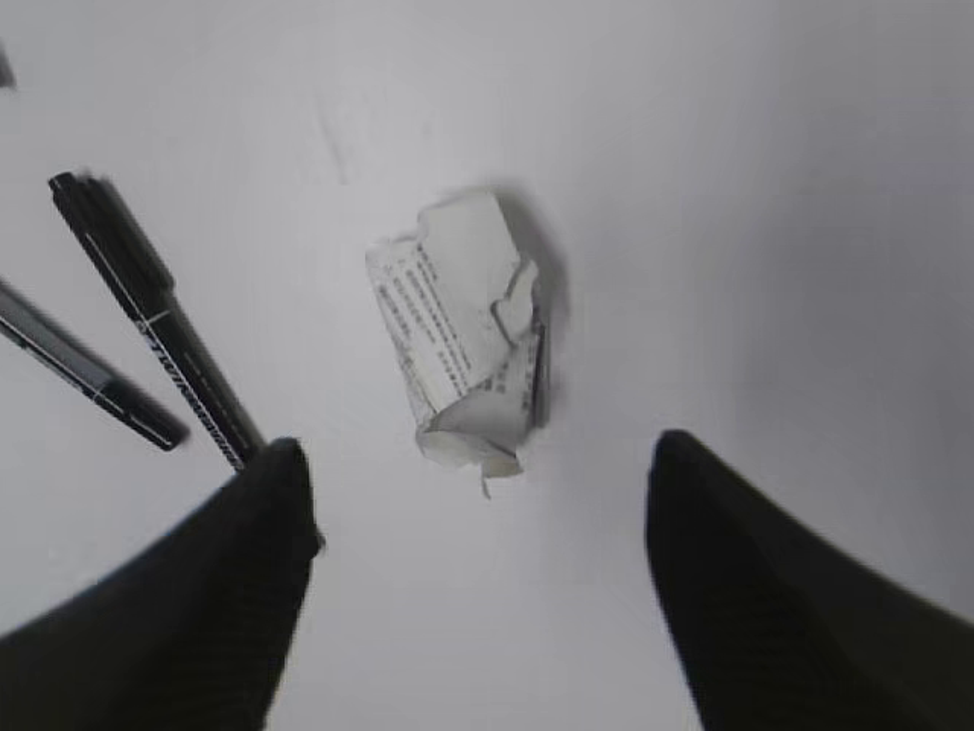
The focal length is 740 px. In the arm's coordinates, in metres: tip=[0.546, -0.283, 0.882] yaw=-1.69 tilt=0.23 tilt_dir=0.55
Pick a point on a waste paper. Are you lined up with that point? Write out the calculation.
Waste paper: pixel (466, 337)
Spot straight below the gripper: (526, 340)
Offset right in the image ≈ -0.018 m
Offset up in the image ≈ 0.001 m
Image right, in the arm's axes = (cos(yaw), sin(yaw)) = (cos(-1.69), sin(-1.69)) = (-0.119, -0.993)
Image up, in the arm's axes = (-sin(yaw), cos(yaw)) = (0.993, -0.119)
Move = offset right * image right + offset up * image up = -0.018 * (-0.119, -0.993) + 0.001 * (0.993, -0.119) = (0.003, 0.018) m
New position = tip + move = (0.546, -0.283) + (0.003, 0.018) = (0.549, -0.265) m
Length of the move = sqrt(0.003^2 + 0.018^2) = 0.018 m
Lined up (within 0.02 m)? 0.018 < 0.02, so yes
